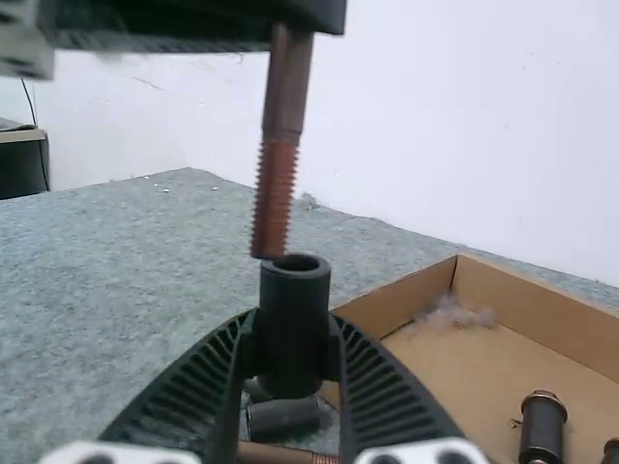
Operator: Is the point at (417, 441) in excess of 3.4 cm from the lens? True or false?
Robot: True
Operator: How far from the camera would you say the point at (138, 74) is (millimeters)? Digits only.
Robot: 800
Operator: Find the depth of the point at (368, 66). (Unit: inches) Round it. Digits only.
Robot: 20
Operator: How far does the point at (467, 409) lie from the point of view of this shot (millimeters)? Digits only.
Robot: 252
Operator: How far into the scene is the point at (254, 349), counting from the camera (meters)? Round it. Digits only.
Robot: 0.12
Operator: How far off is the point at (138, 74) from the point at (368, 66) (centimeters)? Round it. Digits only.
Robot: 49
